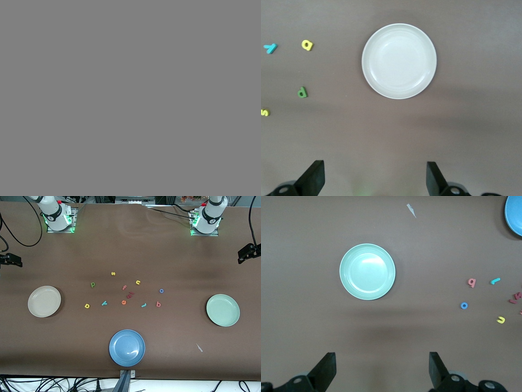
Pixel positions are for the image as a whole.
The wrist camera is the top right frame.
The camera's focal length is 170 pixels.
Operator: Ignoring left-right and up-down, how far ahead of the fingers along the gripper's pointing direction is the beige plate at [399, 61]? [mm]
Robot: 334 mm
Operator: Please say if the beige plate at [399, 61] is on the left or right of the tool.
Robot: right
